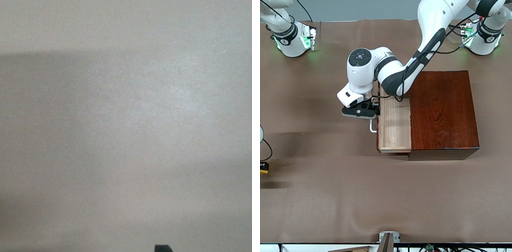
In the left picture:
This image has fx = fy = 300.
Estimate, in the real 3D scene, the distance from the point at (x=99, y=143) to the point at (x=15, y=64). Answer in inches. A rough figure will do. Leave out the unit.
4
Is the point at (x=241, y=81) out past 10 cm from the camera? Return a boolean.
True
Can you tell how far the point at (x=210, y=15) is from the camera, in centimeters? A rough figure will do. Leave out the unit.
31
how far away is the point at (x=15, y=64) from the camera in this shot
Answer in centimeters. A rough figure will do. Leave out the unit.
27
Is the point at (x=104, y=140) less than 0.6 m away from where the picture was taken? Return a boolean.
True
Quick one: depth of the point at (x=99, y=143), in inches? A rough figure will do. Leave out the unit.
11
